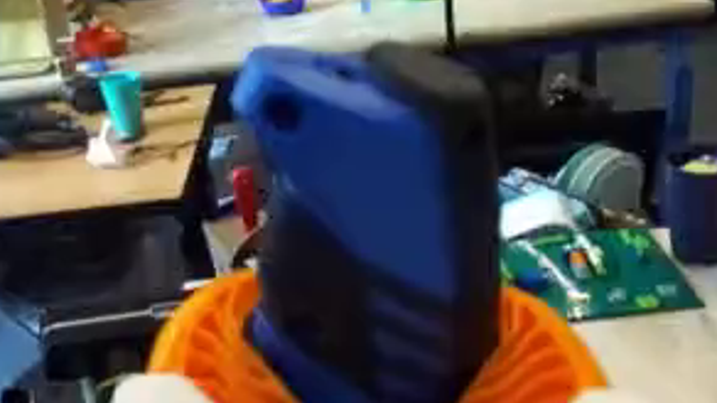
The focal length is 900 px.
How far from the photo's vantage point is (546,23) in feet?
6.82

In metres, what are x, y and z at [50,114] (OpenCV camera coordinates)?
(-0.594, -0.167, 1.745)

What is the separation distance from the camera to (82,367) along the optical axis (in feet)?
0.99

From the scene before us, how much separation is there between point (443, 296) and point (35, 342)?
2.507 ft

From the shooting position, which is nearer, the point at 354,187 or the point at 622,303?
the point at 354,187

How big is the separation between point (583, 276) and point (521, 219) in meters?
0.14

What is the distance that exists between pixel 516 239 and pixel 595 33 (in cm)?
130.0

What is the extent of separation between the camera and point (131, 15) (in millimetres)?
2598

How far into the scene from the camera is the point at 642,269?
32.65 inches

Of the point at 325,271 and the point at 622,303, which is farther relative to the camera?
the point at 622,303

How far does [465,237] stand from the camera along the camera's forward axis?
140 millimetres

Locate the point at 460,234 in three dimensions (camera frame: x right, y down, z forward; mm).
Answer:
(16, 5, 139)

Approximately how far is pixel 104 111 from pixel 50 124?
164 millimetres

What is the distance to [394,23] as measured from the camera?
2198 mm

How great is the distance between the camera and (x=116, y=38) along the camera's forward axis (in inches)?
86.08

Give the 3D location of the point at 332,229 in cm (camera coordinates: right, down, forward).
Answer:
(-0.4, 0.5, 14.4)

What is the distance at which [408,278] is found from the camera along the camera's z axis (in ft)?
0.47

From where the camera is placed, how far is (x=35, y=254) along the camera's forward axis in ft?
4.93

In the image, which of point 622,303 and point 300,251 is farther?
point 622,303

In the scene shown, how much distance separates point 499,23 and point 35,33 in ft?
3.68

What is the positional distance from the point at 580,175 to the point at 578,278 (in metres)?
0.34
